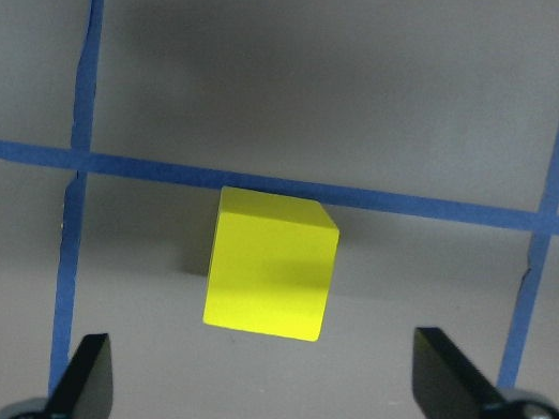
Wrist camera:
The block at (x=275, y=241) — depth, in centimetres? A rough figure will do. About 19 cm.
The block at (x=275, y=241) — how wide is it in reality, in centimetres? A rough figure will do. About 5 cm.
